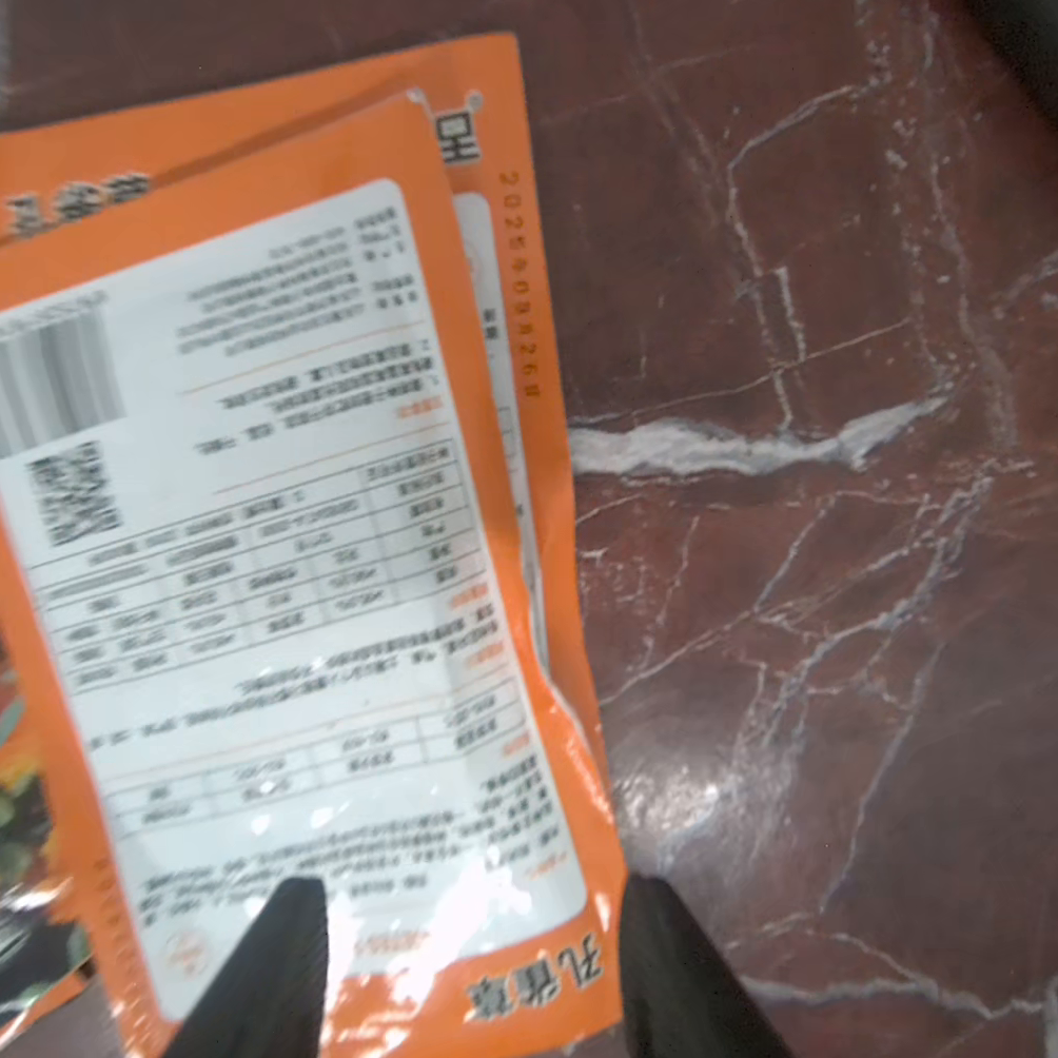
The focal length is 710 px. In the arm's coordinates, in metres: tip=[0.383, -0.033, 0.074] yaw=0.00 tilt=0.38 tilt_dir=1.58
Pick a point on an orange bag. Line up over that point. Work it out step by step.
Orange bag: pixel (202, 375)
Spot straight below the gripper: (475, 752)
Offset right in the picture ~ -0.054 m
Offset up in the picture ~ 0.071 m
Picture right, in the arm's axes = (cos(yaw), sin(yaw)) = (cos(0.00), sin(0.00)) = (1.000, 0.000)
Picture up, in the arm's axes = (-sin(yaw), cos(yaw)) = (0.000, 1.000)
Move = offset right * picture right + offset up * picture up = -0.054 * (1.000, 0.000) + 0.071 * (0.000, 1.000) = (-0.054, 0.071) m
Target = tip + move = (0.383, -0.033) + (-0.054, 0.071) = (0.329, 0.038) m
Distance to move = sqrt((-0.054)**2 + 0.071**2) = 0.089 m
Already lined up (within 0.02 m)? 0.089 >= 0.02, so no
